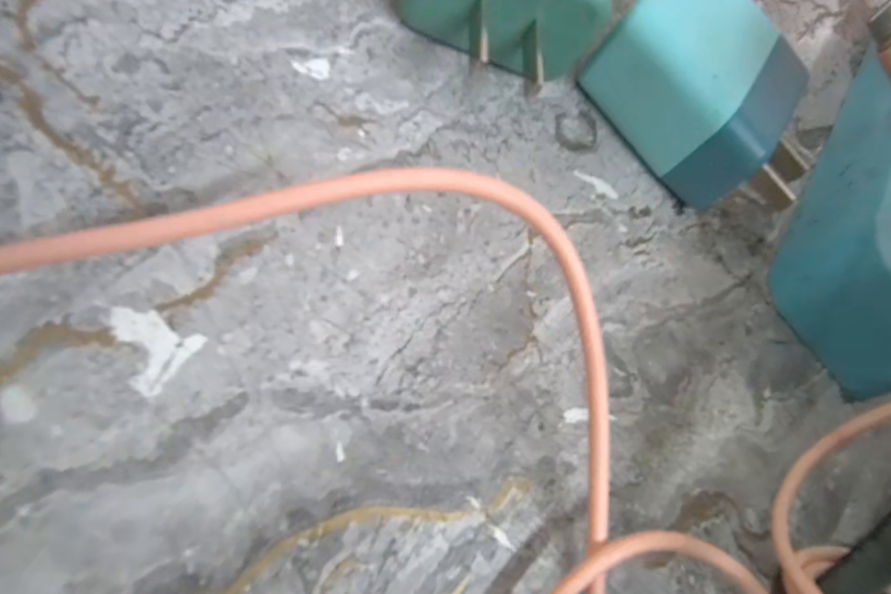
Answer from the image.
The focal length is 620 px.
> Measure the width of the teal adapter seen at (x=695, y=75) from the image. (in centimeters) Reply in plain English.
The teal adapter seen at (x=695, y=75) is roughly 4.7cm across.
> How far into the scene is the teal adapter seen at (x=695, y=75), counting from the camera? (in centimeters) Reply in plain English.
The camera sees the teal adapter seen at (x=695, y=75) at a depth of 13.7cm.
